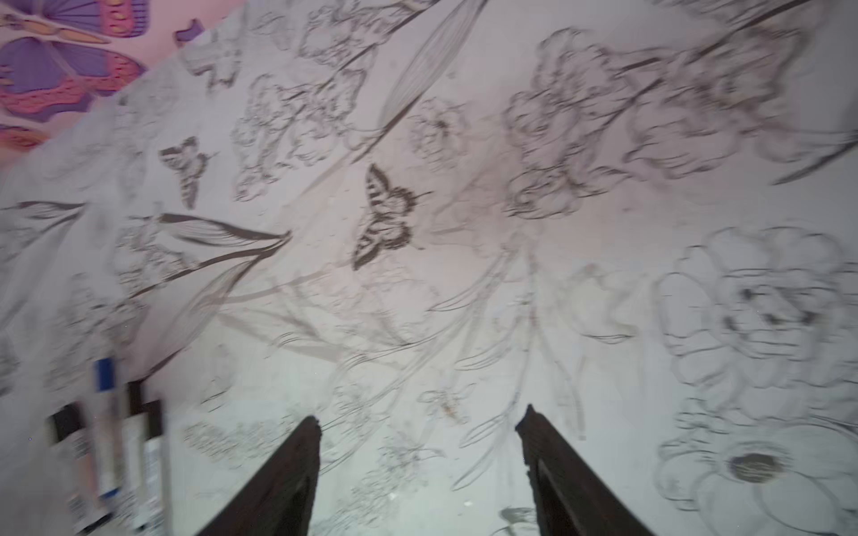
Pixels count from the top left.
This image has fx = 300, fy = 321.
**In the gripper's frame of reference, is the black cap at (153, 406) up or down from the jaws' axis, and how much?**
down 18.6 centimetres

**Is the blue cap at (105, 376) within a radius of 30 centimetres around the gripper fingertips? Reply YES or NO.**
NO

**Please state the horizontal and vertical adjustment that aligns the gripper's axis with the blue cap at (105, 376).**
left 35.6 centimetres / down 17.8 centimetres

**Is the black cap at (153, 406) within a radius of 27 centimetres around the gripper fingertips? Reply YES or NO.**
NO

